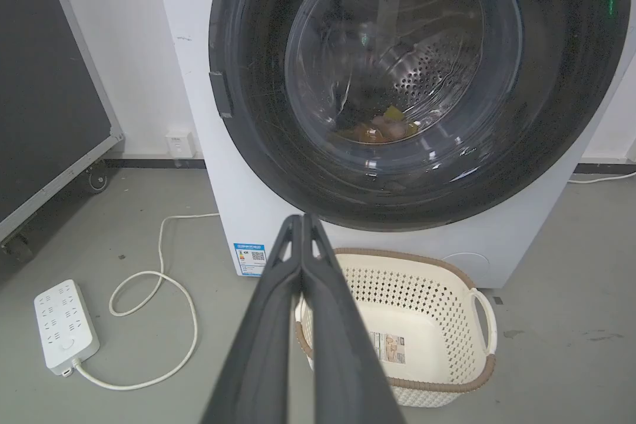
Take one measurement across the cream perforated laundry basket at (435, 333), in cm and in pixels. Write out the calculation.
Actual span: about 25.4 cm
Endpoints: (402, 253), (460, 394)
Span in pixels = sqrt((460 - 402)^2 + (394 - 253)^2) = 152 px
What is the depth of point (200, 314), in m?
0.67
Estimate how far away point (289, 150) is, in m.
0.46
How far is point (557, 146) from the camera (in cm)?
37.5
